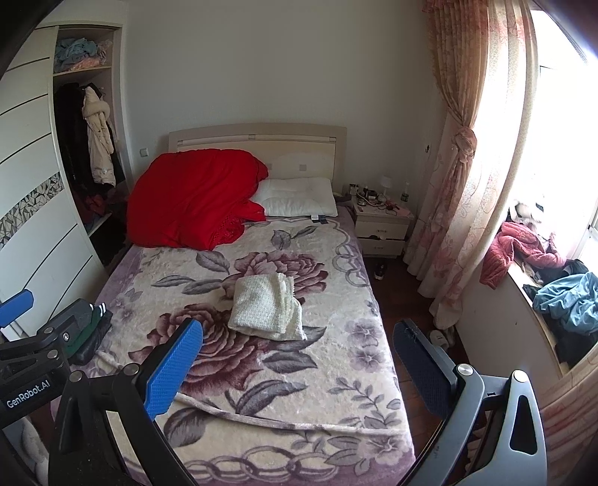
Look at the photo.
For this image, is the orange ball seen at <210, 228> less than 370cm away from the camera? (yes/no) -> I'd need a view that shows the orange ball, and this one doesn't.
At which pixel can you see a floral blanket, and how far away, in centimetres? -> <262, 381>, 76.0cm
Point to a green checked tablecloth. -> I can't answer that: there isn't a green checked tablecloth in the photo.
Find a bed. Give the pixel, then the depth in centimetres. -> <258, 136>, 157.2cm
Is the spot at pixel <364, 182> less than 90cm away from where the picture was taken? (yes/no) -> no
